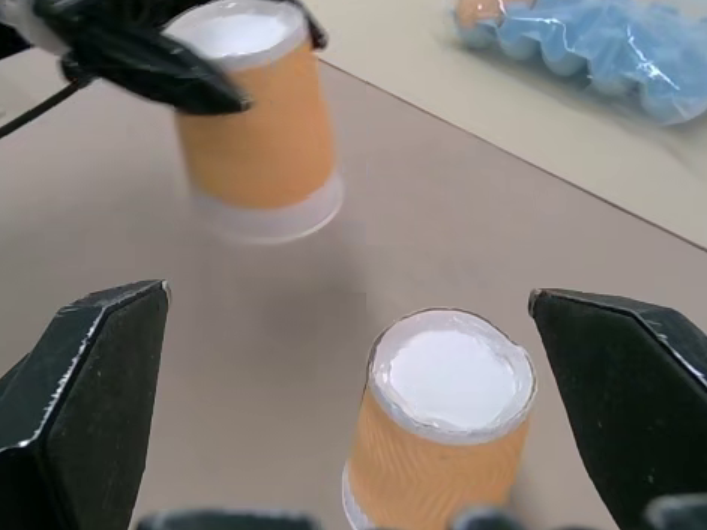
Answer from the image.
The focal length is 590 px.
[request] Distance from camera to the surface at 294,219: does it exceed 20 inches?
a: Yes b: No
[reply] b
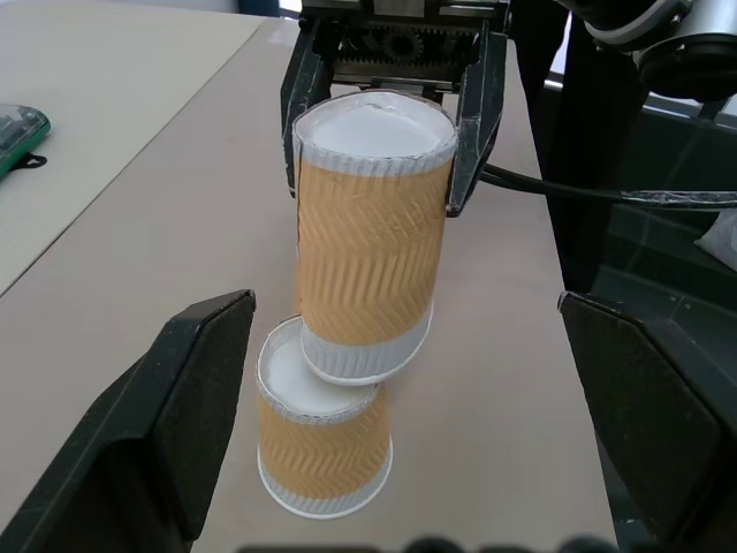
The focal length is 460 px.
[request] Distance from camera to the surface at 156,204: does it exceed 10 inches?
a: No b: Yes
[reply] b
